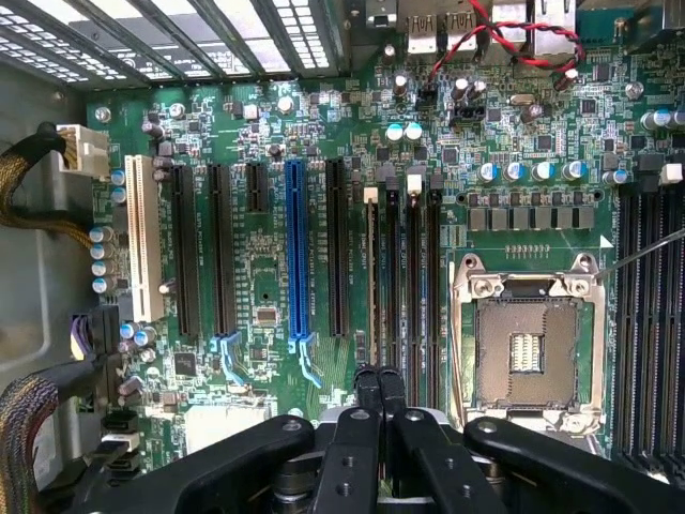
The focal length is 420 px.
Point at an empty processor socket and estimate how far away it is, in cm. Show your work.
Pixel: (527, 349)
Edges: (529, 299), (529, 406)
Apparent span = 406 − 299 = 107 px
True span ≈ 5.6 cm
Depth = focal length × true span ÷ apparent span = 420 × 5.6 ÷ 107 = 22.0 cm
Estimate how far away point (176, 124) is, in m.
0.22
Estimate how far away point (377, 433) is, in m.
0.10
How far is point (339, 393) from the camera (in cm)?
22.6
